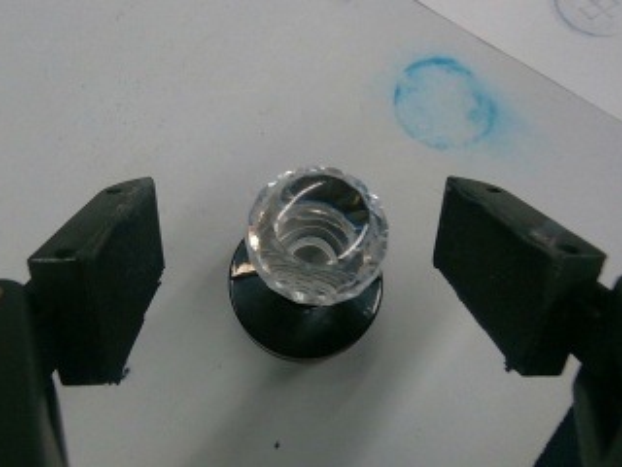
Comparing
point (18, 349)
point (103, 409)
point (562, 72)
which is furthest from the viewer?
point (562, 72)

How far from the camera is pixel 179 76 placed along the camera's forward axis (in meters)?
0.197

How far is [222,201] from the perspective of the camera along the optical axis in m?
0.177

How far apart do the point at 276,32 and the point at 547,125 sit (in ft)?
0.436

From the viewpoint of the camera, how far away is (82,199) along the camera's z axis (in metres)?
0.174

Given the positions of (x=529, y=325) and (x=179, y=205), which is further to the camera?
(x=179, y=205)

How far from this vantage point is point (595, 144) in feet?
0.632

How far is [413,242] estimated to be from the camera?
175 mm

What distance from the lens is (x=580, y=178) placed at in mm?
187

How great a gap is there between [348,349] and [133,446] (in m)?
0.085

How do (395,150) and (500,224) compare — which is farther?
(395,150)

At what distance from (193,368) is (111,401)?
0.032m

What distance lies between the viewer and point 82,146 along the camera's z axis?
0.600ft

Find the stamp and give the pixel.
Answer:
(311, 263)

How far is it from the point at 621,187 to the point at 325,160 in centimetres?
12.4

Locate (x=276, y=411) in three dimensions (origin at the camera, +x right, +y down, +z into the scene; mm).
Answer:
(-12, 64, 151)

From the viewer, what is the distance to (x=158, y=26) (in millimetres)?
207

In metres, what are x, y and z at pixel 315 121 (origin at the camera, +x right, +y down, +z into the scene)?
(0.002, -0.051, 0.192)
